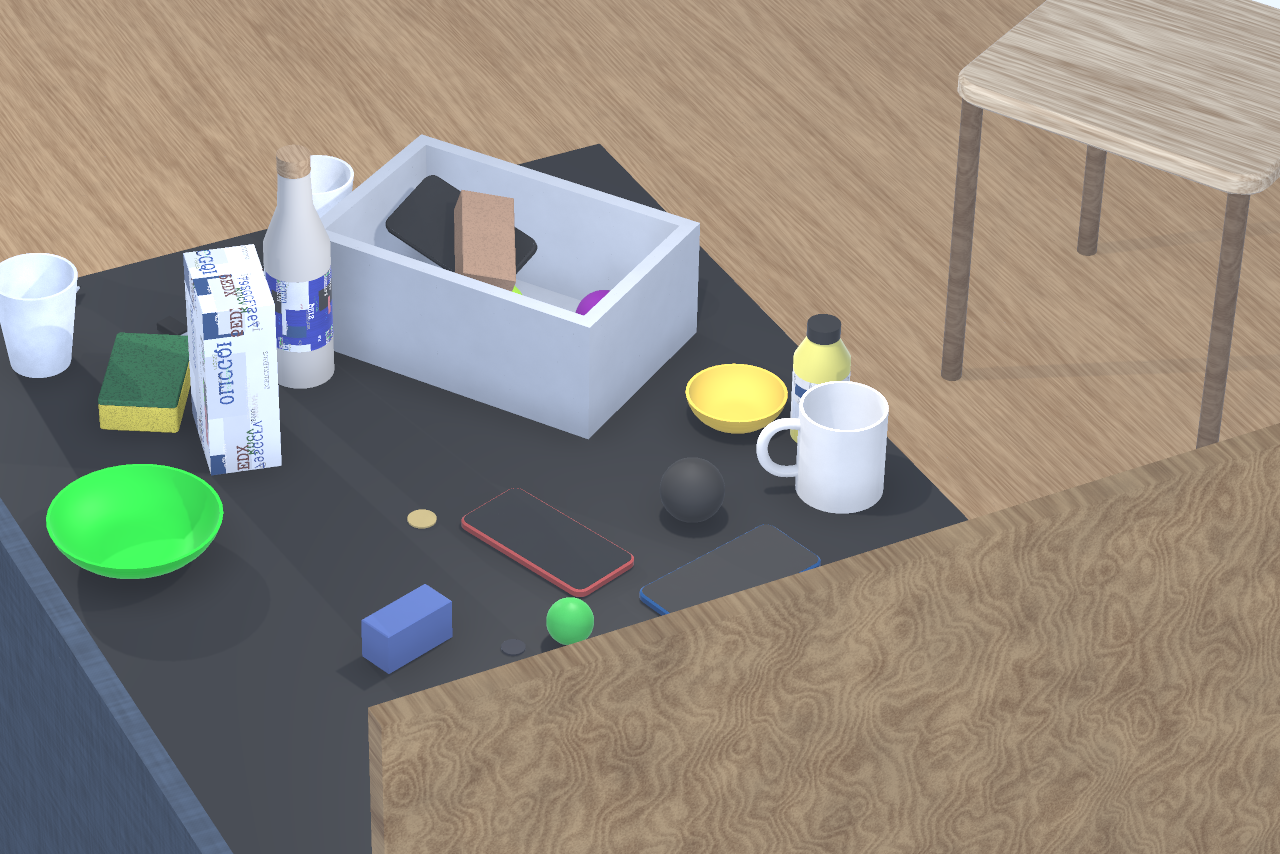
Measured from the camera, point [109, 158] sits behind the box at [485, 238] by 2.1 m.
The 3D distance between the box at [485, 238] and the bottle at [299, 276] comes to 0.2 m.
The distance from the camera to point [259, 211] is 5.5 m.
